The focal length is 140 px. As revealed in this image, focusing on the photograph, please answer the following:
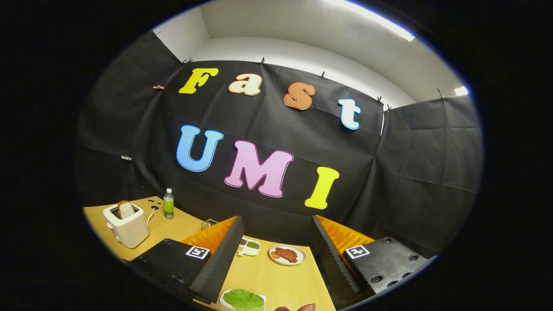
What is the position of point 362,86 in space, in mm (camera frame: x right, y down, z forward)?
(732, -762, 927)

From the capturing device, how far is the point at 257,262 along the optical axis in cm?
48.0

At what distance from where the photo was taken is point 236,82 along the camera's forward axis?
831 millimetres

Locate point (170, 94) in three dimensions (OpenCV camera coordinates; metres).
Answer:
(-0.929, -0.644, 0.790)

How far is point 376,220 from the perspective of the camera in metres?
0.685

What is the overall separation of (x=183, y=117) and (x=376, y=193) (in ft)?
4.840

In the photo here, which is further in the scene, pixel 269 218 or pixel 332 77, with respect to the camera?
pixel 332 77

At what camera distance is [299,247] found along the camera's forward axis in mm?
703

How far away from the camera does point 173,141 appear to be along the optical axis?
779 mm

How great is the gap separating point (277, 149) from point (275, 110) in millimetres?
286

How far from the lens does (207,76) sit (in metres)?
0.822

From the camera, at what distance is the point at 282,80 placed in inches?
33.06

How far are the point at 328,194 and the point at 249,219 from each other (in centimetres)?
52.0

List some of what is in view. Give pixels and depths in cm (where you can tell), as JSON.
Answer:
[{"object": "bench", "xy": [276, 280]}, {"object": "toaster", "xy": [126, 226]}, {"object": "white tray", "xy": [224, 299]}, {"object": "bread slice", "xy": [125, 209]}, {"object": "plate", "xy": [287, 254], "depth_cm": 57.1}, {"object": "leafy greens", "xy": [243, 299]}]

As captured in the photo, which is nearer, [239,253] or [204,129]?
[239,253]

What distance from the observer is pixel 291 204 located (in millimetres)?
811

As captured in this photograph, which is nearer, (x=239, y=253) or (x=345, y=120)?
(x=239, y=253)

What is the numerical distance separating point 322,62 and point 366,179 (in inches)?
46.19
